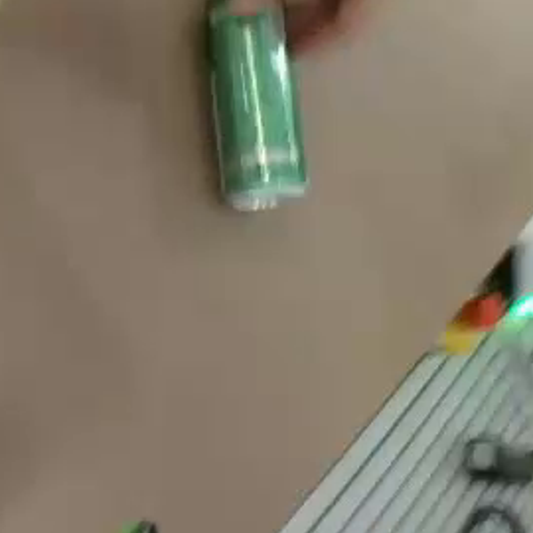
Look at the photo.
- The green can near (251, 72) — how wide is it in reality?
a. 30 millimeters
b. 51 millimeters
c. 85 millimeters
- b
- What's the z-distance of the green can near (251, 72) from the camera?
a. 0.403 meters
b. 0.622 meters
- a
